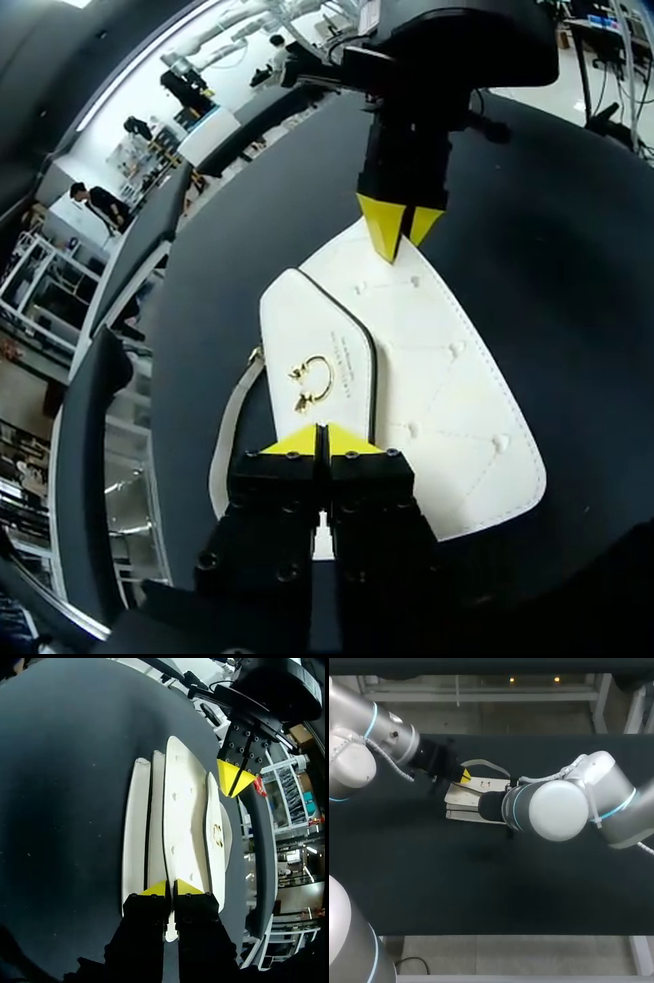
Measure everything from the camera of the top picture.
The shared white leather flap bag near <429, 397> or the gold clasp near <309, 382>, farther from camera?
gold clasp
The strap near <229, 438> — depth? Measure in centimetres. Just the number.
25.1
How far does the surface at <470, 481> lie from the point of view of this shot? Measure in centimetres. Just the number.
9.3
What's the camera's distance to the surface at <162, 203>? Measure in centimetres. Just the number.
130.0
From where this photo was taken, how far away is the surface at <324, 211>? Measure in centimetres. Just the number.
33.8
If you measured straight from the surface at <185, 356> to the gold clasp near <309, 382> with a ruler, what would you get? Measure in centimetres. Just the number.
28.6
How far is the surface at <301, 550> from me, looking through this camera? Measure in centimetres. Just the number.
5.5
How far is the surface at <349, 172> from me, looking through this camera? Measure in centimetres. Just the number.
35.4
